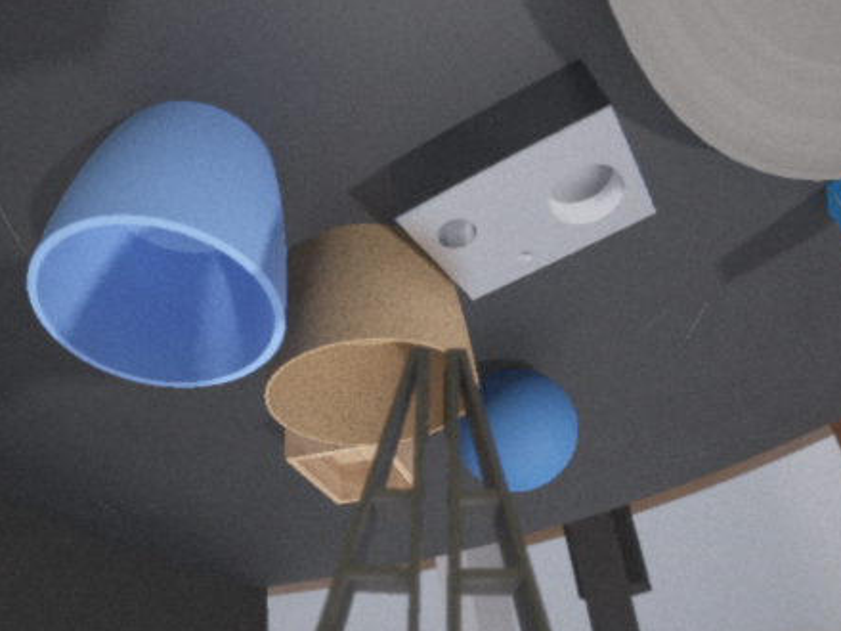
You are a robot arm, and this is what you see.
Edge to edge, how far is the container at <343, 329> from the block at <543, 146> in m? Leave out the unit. 0.006
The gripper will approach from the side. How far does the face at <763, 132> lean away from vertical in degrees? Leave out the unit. 51
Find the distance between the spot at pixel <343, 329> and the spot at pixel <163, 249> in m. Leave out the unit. 0.082
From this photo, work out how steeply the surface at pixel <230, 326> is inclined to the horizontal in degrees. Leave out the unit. 87
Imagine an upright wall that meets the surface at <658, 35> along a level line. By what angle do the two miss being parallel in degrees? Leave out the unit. 49
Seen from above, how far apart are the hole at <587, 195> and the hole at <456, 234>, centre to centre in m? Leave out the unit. 0.045
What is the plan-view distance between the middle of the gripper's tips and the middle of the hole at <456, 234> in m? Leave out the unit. 0.045
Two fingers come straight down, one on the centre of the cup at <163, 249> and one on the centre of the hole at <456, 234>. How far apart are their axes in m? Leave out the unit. 0.093
